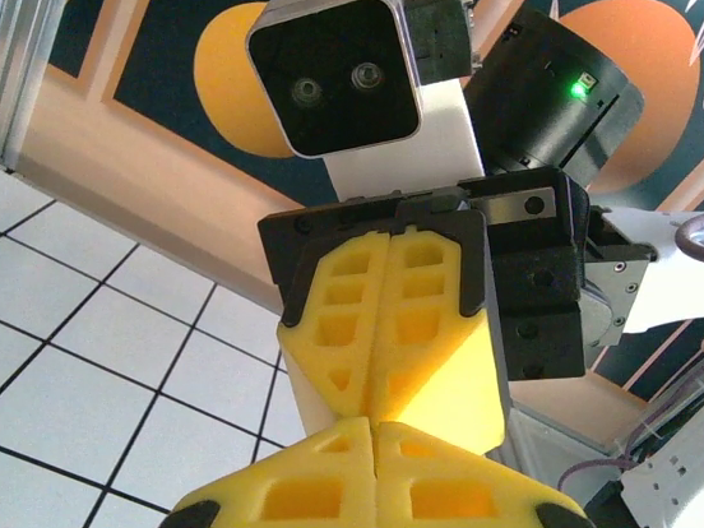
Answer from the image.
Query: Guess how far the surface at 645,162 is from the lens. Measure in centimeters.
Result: ~62.5 cm
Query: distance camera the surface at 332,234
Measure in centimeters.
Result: ~15.3 cm
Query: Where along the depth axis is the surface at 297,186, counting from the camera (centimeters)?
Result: ~65.5 cm
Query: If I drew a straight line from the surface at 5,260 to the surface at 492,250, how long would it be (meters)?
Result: ~0.477 m
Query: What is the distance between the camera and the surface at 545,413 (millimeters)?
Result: ~814 mm
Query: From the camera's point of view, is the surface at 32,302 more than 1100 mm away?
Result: Nope
